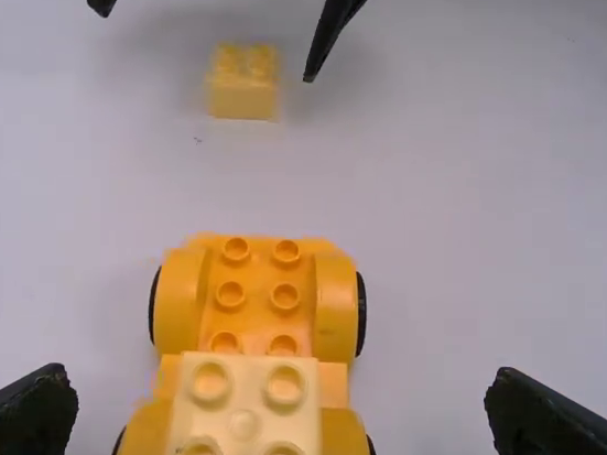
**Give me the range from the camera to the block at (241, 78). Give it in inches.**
~7.9 inches

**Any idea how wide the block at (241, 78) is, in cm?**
~3.3 centimeters

